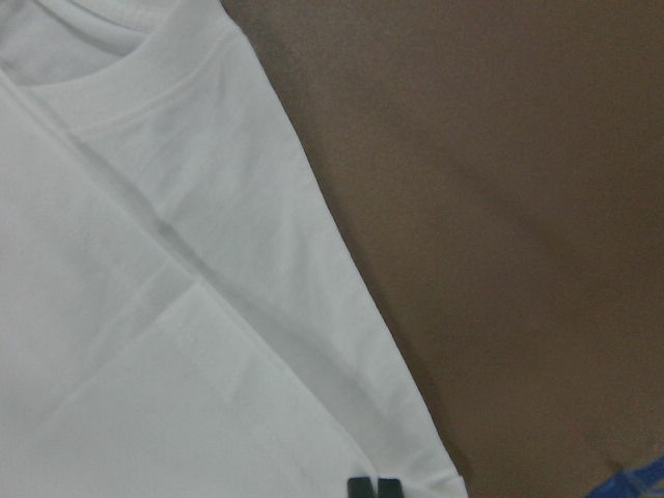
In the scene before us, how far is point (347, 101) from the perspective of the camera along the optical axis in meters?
0.177

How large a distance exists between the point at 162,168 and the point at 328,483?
130 mm

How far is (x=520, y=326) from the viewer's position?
6.51 inches

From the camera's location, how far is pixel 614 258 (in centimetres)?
16.3

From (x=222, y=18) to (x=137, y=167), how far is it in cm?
6.6

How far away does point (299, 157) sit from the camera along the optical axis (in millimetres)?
177

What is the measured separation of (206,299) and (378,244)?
66mm

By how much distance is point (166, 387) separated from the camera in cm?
17.8

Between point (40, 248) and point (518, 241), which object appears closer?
point (518, 241)

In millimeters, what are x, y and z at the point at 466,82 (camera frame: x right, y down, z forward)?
(48, -59, 173)

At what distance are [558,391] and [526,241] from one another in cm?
5.2

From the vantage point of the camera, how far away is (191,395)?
0.177 meters

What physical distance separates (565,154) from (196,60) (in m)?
0.140

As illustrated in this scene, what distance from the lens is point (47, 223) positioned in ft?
0.616

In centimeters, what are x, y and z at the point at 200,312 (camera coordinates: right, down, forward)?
(-4.9, 2.4, 17.8)

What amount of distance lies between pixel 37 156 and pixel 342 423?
0.157 metres

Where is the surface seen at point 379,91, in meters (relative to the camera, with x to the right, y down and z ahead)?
(0.017, -0.057, 0.176)

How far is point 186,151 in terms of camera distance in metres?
0.183

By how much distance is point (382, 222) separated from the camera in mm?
173

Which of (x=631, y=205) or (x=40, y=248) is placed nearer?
(x=631, y=205)
